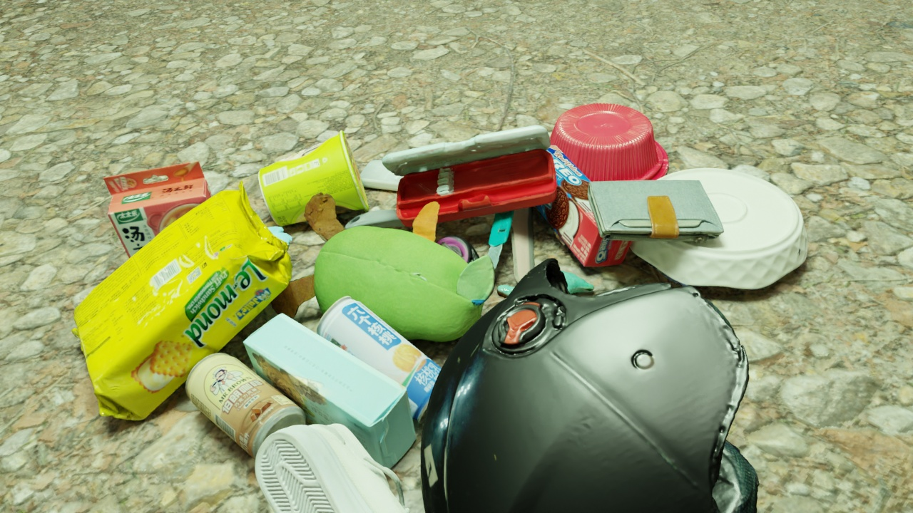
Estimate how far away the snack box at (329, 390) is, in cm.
61.2
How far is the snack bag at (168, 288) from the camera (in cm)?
67.5
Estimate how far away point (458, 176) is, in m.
0.740
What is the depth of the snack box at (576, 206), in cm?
82.5
